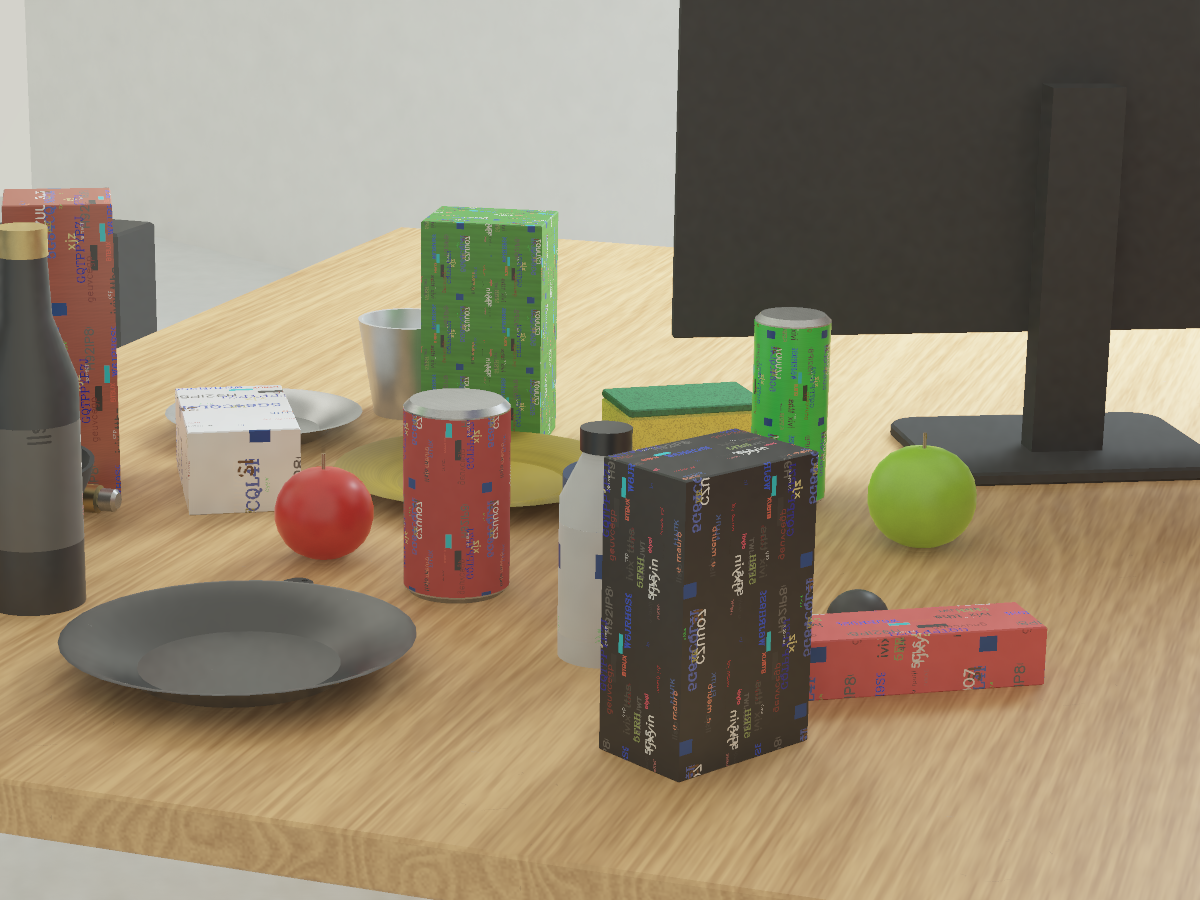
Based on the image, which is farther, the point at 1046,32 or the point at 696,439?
the point at 1046,32

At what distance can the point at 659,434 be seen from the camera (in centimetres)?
195.8

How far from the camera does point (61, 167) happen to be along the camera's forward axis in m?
6.619

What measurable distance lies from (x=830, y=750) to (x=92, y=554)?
55.5cm

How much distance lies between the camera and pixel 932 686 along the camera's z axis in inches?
57.63

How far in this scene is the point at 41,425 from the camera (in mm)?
1541

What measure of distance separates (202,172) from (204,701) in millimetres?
4891

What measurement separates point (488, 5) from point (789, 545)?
414.2 cm

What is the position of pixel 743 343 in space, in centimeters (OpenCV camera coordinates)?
(12.8, -9.5, 233.4)

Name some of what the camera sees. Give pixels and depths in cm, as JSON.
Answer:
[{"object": "box", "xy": [235, 447], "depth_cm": 177.4}]

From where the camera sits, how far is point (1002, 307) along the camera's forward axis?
6.357 ft

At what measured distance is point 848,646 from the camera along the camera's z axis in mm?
1445

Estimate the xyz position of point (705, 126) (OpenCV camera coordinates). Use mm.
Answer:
(75, -231, 1867)

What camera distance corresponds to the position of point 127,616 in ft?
4.992

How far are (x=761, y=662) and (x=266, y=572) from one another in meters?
0.427

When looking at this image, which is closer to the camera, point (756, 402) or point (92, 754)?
point (92, 754)

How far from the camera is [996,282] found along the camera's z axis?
193.2cm

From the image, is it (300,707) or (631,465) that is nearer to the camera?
(631,465)
